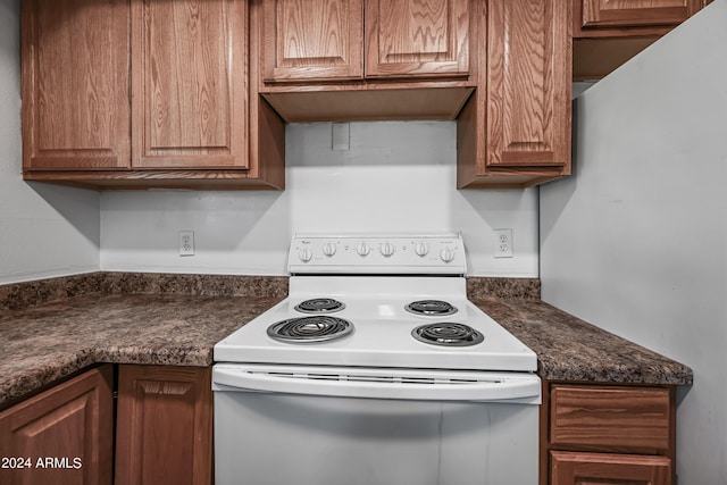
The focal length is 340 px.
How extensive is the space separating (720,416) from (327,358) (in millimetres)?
849

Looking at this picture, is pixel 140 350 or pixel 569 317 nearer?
pixel 140 350

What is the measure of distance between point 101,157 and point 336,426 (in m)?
1.26

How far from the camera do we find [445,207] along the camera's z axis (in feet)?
5.03

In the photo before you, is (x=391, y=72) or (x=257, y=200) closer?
(x=391, y=72)

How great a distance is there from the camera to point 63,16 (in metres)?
1.26

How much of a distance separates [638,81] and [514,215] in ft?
2.24

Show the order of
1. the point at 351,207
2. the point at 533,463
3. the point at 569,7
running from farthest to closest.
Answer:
the point at 351,207 > the point at 569,7 > the point at 533,463

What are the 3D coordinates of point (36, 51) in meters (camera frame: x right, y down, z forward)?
(-1.22, -0.71, 1.27)

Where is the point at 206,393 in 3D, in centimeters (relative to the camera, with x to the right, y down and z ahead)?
(-41, 40, 90)

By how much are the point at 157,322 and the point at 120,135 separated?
70 centimetres

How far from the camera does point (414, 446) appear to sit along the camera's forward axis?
834 mm

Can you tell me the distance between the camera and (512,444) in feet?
2.72

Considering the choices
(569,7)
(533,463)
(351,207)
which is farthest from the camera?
(351,207)

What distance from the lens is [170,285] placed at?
161 centimetres

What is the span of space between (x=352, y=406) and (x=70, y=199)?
155 cm

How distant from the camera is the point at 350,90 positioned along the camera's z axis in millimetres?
1209

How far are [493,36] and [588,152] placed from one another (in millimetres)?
496

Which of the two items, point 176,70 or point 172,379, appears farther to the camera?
point 176,70

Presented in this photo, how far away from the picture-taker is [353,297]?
144 cm

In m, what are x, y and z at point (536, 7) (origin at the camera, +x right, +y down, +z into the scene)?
(0.57, -0.77, 1.12)

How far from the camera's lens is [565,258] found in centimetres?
129

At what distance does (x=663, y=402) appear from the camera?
0.81 meters
